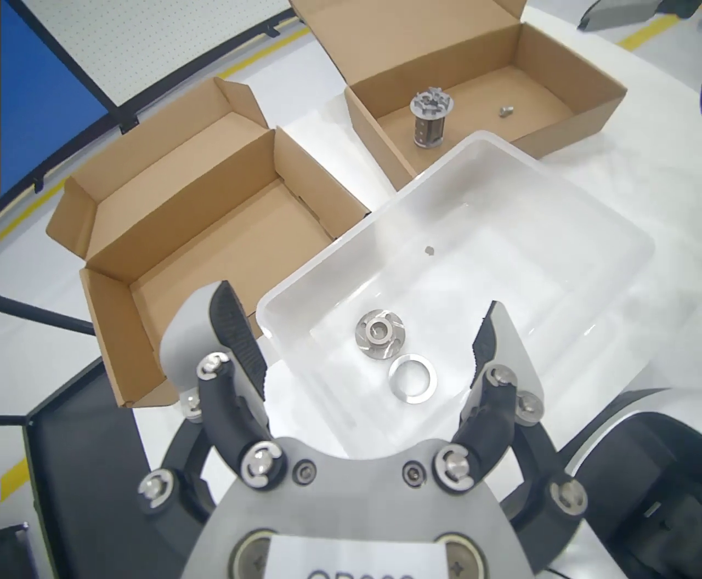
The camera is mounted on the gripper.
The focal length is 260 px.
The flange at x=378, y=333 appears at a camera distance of 298 mm.
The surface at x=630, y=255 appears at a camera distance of 211 mm.
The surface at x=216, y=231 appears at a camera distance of 397 mm.
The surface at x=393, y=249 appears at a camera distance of 326 mm.
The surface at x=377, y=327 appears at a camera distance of 300 mm.
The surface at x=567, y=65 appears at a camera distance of 335 mm.
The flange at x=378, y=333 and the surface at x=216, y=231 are 291 mm apart.
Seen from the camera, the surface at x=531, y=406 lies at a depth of 79 mm.
